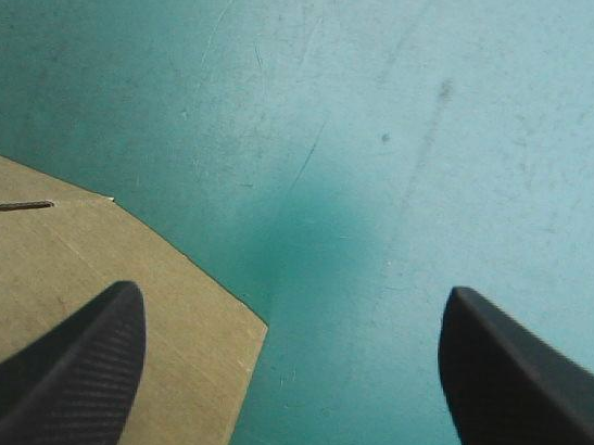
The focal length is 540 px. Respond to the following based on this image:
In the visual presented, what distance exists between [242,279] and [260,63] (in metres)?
0.110

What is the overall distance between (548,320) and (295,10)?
200 millimetres

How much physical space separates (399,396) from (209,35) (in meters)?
0.206

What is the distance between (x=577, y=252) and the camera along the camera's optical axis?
27.2cm

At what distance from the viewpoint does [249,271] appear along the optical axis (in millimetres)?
276

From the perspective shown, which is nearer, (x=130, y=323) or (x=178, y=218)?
(x=130, y=323)

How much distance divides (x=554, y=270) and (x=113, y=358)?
234 mm

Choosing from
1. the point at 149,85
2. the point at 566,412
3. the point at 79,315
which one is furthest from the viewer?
the point at 149,85

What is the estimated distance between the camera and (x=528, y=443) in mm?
86

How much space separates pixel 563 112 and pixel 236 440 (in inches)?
9.11

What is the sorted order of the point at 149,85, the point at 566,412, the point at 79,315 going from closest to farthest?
1. the point at 566,412
2. the point at 79,315
3. the point at 149,85

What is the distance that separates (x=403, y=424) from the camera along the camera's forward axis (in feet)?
0.922

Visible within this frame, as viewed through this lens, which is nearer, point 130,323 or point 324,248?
point 130,323

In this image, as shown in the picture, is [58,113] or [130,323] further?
[58,113]

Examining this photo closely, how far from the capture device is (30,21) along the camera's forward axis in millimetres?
266

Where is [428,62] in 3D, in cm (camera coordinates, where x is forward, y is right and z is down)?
(26.5, 6.6, -8.0)

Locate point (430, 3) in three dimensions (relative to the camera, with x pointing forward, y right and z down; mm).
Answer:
(262, 66, -109)

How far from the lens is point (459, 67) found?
26.5 cm

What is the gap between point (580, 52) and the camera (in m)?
0.263

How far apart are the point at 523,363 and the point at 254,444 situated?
8.65 inches

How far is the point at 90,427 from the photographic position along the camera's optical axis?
97 millimetres

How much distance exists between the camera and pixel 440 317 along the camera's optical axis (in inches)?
10.88

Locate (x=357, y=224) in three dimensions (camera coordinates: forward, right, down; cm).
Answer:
(27.3, 3.1, 0.1)
